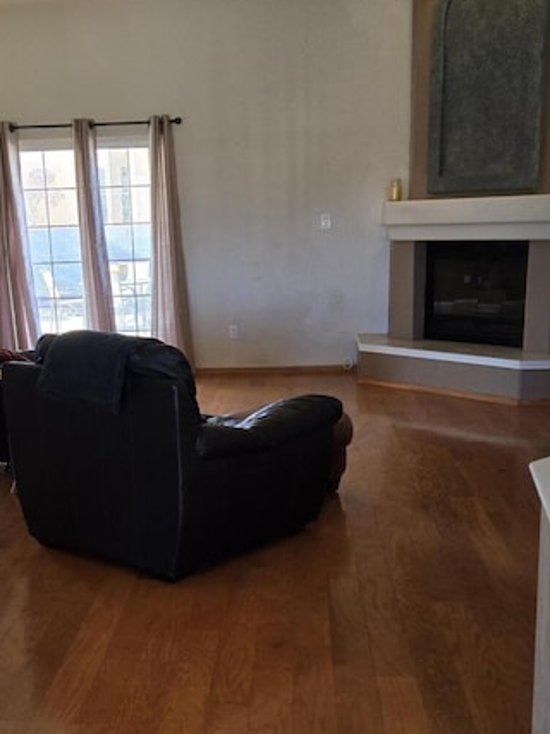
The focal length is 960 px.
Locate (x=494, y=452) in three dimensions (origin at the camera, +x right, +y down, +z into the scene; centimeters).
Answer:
(117, 47, 526)

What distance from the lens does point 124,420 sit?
3.31 meters

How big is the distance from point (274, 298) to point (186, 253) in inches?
30.6

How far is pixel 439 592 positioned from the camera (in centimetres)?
333

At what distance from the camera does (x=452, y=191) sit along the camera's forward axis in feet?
22.8

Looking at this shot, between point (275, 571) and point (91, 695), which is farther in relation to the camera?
point (275, 571)

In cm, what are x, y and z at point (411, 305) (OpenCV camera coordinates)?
(100, -44, 733)

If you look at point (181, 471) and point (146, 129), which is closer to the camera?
point (181, 471)

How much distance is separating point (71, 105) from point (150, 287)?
1503 mm

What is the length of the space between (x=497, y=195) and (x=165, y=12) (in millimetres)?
2873

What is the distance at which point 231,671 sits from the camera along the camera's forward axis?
276 centimetres

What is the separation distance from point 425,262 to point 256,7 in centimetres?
226

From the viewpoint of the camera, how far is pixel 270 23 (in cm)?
752

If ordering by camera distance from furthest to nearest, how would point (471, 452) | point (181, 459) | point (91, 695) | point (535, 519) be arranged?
point (471, 452) → point (535, 519) → point (181, 459) → point (91, 695)

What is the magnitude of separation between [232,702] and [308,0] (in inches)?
239

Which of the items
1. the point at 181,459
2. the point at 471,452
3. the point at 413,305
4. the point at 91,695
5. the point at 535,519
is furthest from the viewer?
the point at 413,305

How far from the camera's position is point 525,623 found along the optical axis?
3068mm

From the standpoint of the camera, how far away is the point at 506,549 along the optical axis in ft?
12.3

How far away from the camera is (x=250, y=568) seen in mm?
3585

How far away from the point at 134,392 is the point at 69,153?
16.0 feet

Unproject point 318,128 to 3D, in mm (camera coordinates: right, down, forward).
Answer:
(316, -1778, 7609)

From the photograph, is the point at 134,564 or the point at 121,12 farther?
the point at 121,12

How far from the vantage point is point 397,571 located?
353cm
